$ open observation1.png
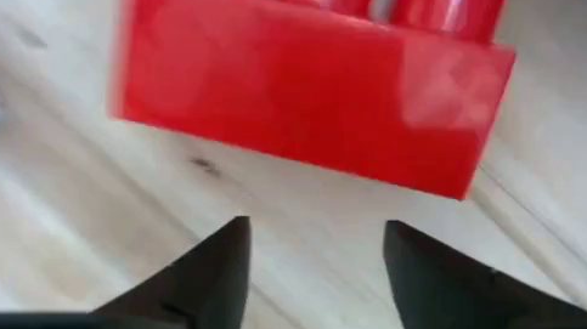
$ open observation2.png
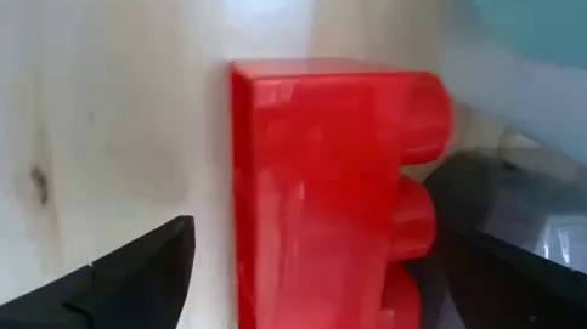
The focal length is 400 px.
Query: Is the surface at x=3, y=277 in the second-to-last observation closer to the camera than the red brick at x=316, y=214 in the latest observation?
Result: nope
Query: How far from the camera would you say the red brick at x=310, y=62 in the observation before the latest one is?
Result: ~9 cm
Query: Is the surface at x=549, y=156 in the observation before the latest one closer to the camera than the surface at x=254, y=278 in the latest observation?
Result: nope
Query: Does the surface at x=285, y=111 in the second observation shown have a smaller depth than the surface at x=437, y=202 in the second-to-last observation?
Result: yep
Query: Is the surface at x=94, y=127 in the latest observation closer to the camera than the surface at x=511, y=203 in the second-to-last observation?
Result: yep
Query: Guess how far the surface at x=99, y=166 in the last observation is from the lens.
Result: ~11 cm
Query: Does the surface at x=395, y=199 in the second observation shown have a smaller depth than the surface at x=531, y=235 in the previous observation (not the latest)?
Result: yep
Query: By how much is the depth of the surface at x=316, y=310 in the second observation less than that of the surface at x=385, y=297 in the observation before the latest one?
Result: 4 cm
